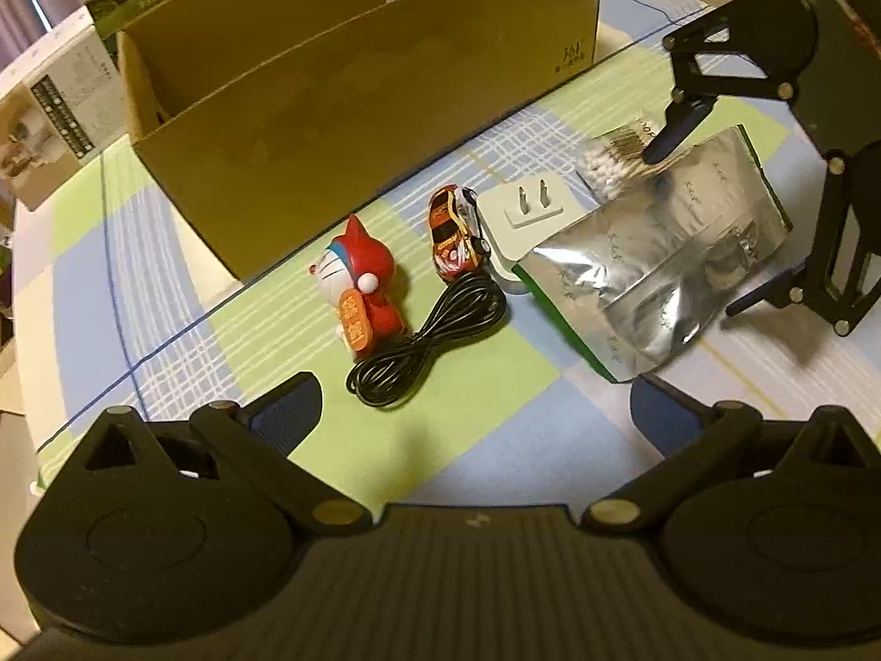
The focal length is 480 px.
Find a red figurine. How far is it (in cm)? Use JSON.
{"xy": [354, 270], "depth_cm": 23.9}
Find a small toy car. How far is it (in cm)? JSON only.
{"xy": [460, 247], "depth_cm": 26.3}
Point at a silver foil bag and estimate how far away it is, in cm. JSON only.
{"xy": [636, 279], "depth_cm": 21.8}
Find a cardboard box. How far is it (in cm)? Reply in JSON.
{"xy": [323, 67], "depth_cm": 22.3}
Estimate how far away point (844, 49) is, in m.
0.137
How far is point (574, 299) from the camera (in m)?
0.224
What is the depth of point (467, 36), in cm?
27.2
